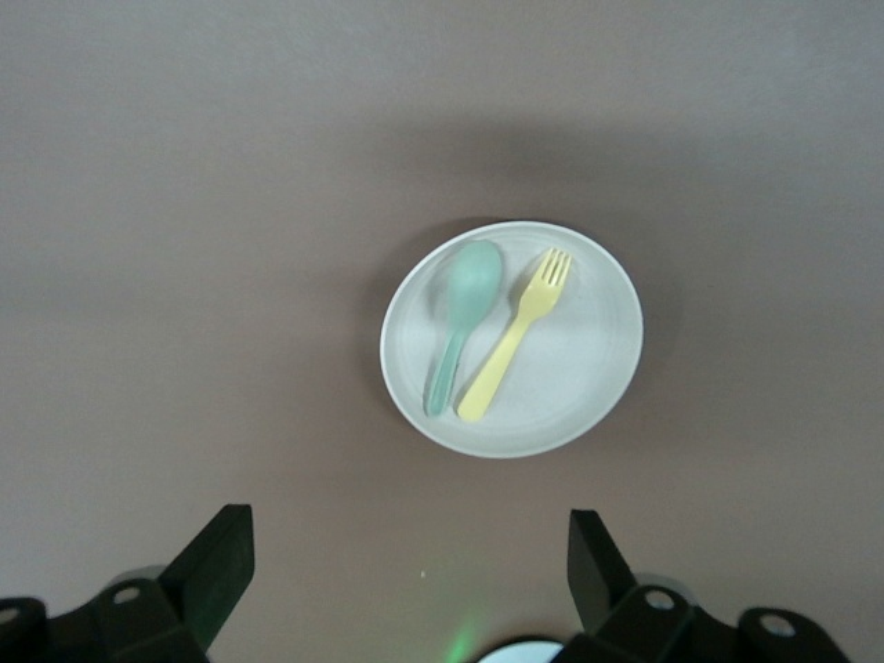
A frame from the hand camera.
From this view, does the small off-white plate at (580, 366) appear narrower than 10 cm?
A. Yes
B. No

B

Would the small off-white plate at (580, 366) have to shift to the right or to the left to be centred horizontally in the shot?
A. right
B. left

B

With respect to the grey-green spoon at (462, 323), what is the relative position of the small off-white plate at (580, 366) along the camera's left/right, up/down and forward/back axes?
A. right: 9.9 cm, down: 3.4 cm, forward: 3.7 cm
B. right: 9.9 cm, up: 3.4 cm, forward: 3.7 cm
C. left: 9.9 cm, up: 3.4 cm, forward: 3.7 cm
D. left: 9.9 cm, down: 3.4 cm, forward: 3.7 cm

A

